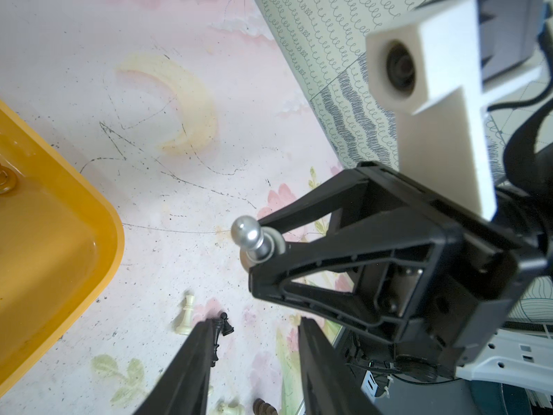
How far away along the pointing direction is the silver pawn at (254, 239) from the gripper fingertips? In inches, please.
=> 0.8 inches
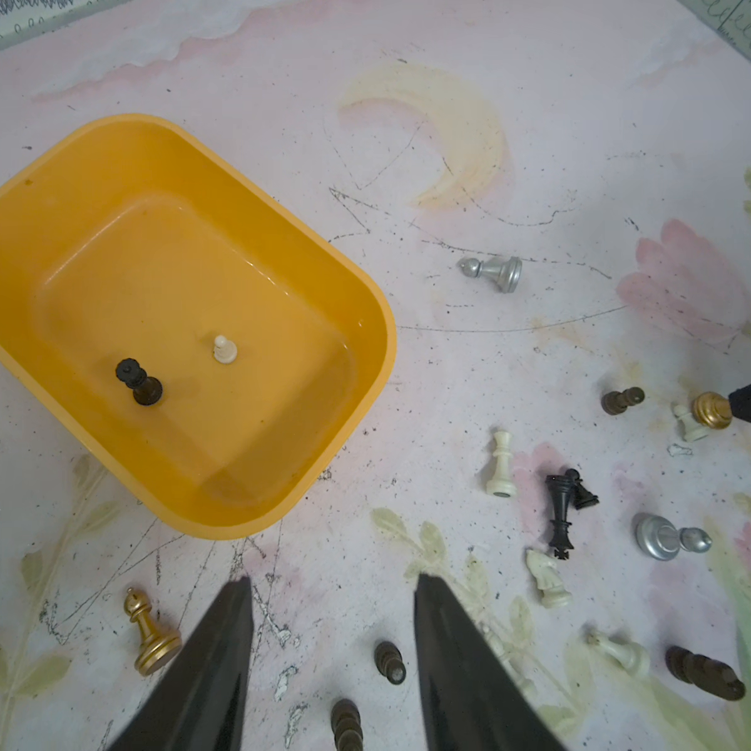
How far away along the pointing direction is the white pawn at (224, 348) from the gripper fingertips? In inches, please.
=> 7.6 inches
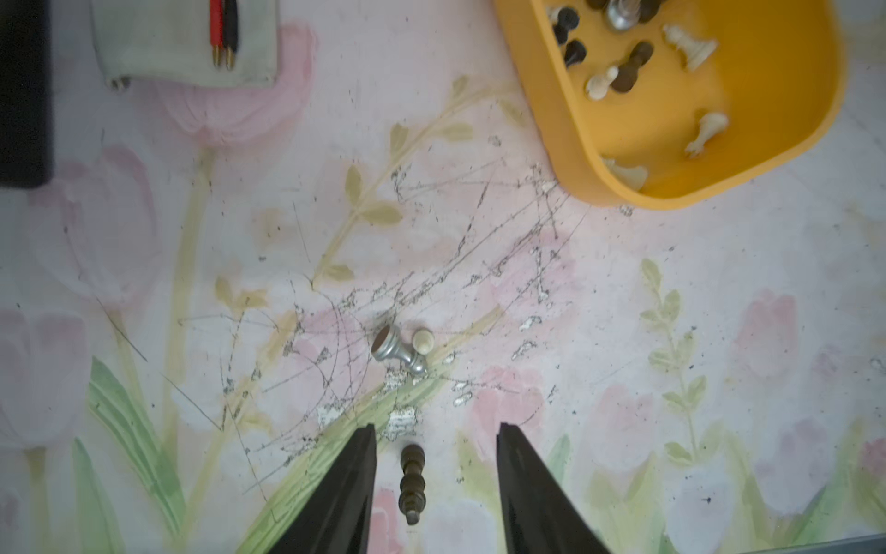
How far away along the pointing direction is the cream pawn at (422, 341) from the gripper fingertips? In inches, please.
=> 4.5 inches
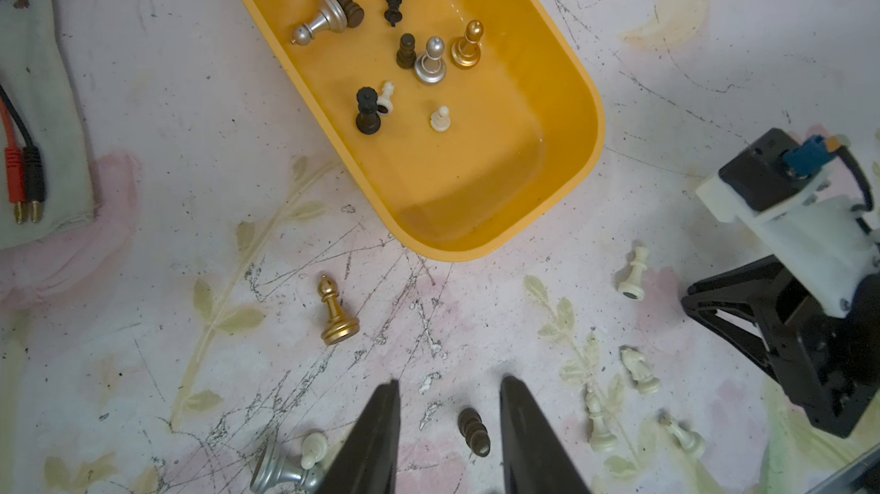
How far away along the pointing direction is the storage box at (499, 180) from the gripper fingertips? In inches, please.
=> 7.8 inches
